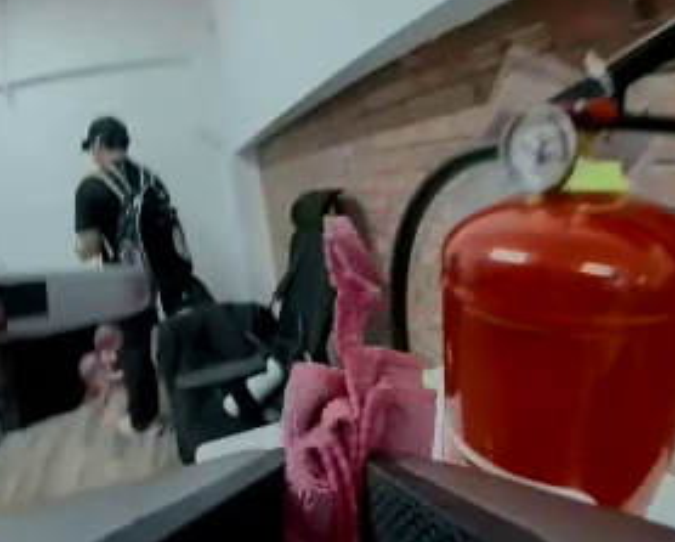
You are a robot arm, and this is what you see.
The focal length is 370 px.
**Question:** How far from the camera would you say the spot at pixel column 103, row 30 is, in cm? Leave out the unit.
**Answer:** 190.9

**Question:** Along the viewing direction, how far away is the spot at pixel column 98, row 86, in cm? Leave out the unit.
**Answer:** 196.0

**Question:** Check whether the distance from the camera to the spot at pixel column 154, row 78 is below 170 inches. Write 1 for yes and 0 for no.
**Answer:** 1

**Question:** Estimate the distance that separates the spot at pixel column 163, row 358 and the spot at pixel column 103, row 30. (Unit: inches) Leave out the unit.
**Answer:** 86.5

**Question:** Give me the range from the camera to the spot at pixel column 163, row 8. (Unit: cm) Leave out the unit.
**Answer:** 206.5

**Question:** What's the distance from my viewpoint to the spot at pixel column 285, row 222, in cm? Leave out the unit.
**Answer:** 203.5

